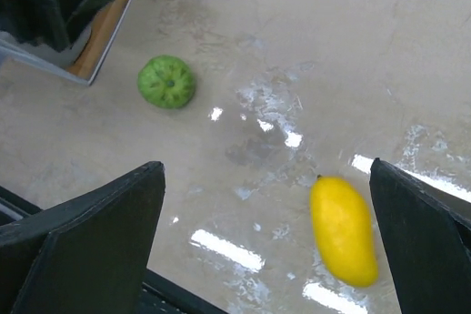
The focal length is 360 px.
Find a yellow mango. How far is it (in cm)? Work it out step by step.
Position in the image: (339, 210)
Edge pixels: (335, 177), (350, 285)
Span in the image = sqrt((350 - 335)^2 + (285 - 177)^2) = 109 px
Actual span ≈ 11.4 cm
Depth = focal length * actual span / span in the image = 360 * 11.4 / 109 = 37.7 cm
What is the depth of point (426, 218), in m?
0.095
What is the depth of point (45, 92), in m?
0.614
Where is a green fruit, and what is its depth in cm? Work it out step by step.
Position in the image: (165, 82)
Edge pixels: (147, 63), (186, 102)
Span in the image = sqrt((186 - 147)^2 + (102 - 63)^2) = 55 px
Actual span ≈ 7.3 cm
Depth = focal length * actual span / span in the image = 360 * 7.3 / 55 = 47.8 cm
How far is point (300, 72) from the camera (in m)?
0.488
